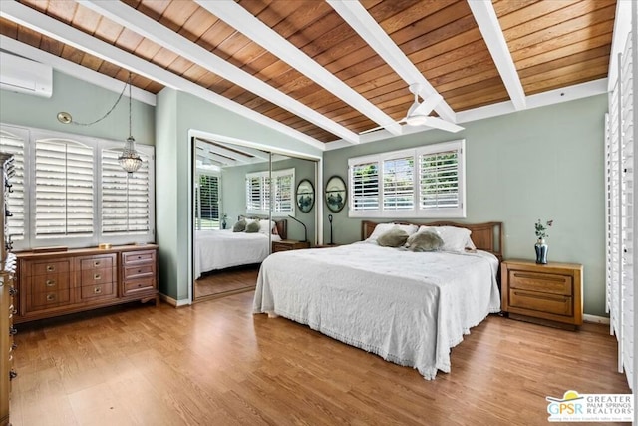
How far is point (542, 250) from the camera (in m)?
3.512
